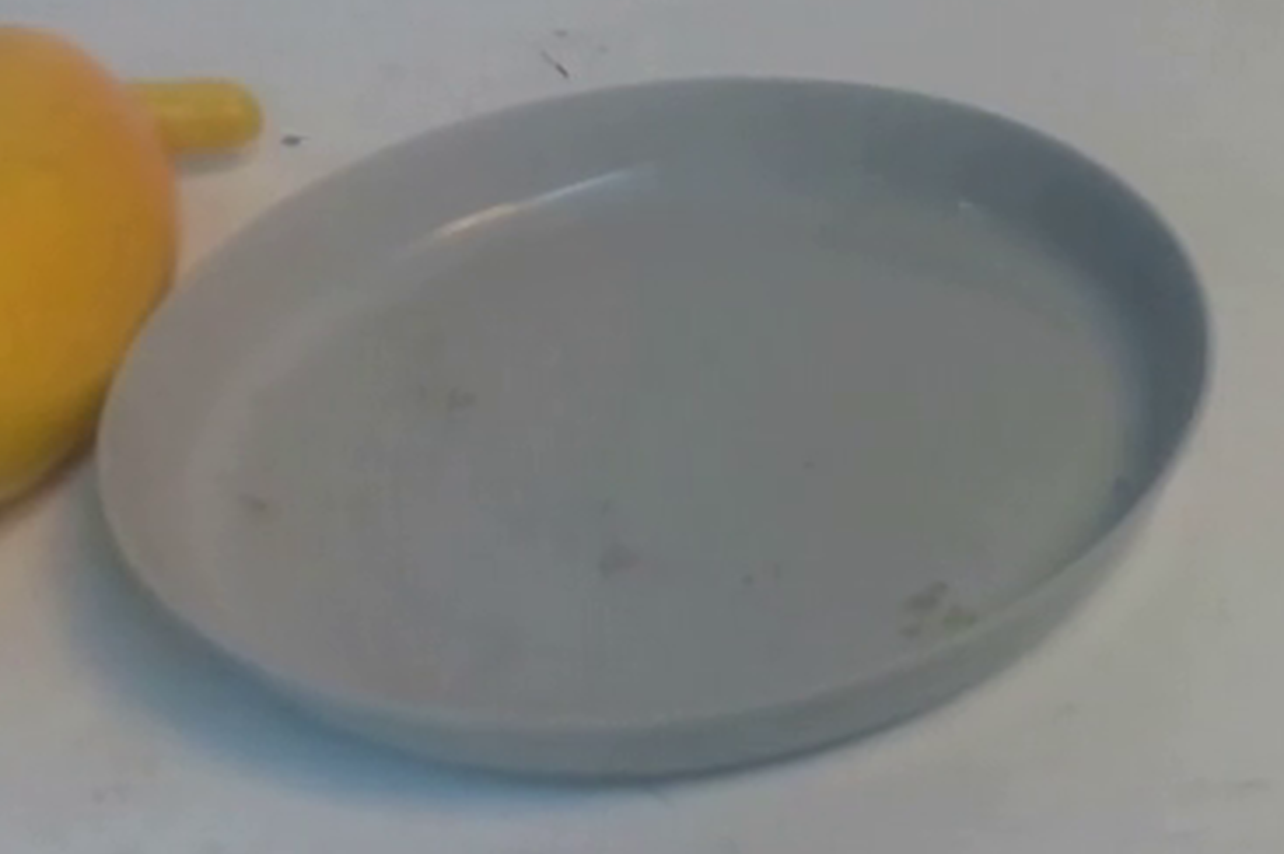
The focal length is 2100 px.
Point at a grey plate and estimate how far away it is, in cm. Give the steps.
Pixel: (655, 411)
Edges: (110, 534), (1207, 328)
Span in pixels = sqrt((1207 - 110)^2 + (534 - 328)^2) = 1116 px
Real span ≈ 18.1 cm
Distance = focal length * real span / span in pixels = 2100 * 18.1 / 1116 = 34.1 cm
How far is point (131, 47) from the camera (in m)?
0.478
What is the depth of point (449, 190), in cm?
41.0
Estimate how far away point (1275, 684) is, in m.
0.319
